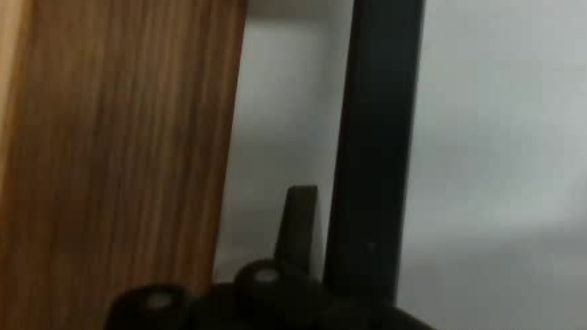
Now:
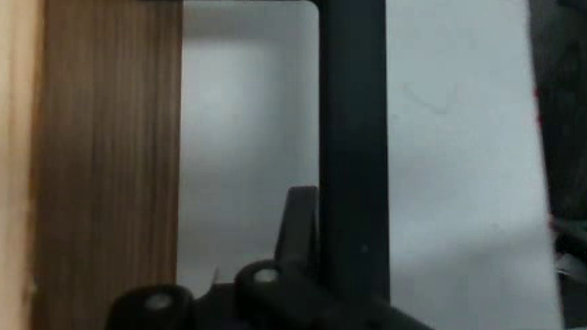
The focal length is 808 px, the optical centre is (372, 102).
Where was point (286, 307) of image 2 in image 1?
on the gripper
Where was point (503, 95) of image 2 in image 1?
out of view
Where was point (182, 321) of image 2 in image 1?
on the gripper
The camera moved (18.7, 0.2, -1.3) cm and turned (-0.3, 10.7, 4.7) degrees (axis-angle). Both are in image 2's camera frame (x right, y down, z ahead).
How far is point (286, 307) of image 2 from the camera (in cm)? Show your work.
Match in image 1: it moves with the camera, so can't triangulate
Depth by eye ≈ 12.3 cm
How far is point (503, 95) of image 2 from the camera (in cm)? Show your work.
Match in image 1: out of view, so can't triangulate
Depth by eye ≈ 23.9 cm
